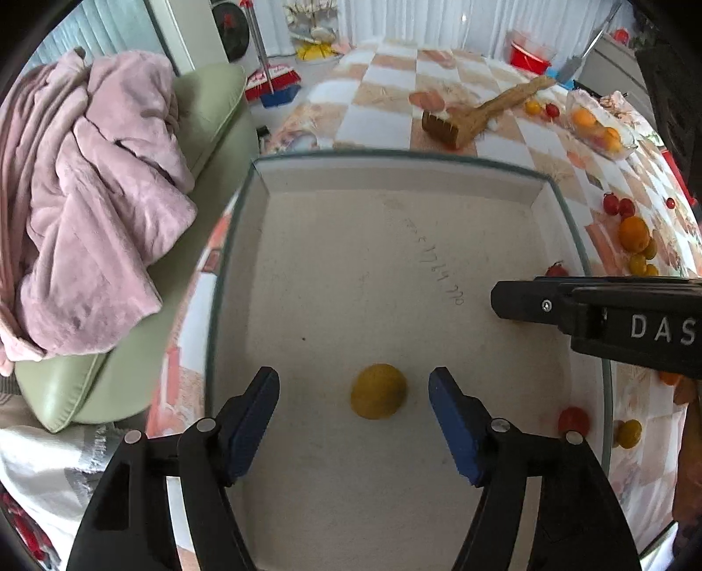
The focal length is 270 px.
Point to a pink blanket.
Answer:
[88,185]

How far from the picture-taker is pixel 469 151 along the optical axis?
0.203 meters

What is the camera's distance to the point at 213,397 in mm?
106

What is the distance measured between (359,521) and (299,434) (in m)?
0.060

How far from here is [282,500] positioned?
0.115m

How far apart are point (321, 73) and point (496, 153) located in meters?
1.817

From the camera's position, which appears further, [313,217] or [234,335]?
[313,217]

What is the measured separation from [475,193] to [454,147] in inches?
2.47

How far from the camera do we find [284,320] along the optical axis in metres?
0.149

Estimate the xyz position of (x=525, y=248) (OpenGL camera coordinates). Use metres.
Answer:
(0.121, 0.036, -0.160)

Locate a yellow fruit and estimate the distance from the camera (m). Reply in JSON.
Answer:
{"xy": [378, 396], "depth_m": 0.113}

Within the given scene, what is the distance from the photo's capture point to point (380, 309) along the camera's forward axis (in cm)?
14.8

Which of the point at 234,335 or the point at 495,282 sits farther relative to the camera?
the point at 495,282

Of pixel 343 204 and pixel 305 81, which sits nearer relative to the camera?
pixel 343 204

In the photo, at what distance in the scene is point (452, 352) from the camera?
0.138m

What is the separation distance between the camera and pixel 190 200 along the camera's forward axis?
360mm

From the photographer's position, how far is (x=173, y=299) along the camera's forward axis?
0.492m

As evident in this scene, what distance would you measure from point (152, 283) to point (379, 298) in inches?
15.49

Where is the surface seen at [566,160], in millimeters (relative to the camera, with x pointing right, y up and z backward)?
(238, 156, -203)
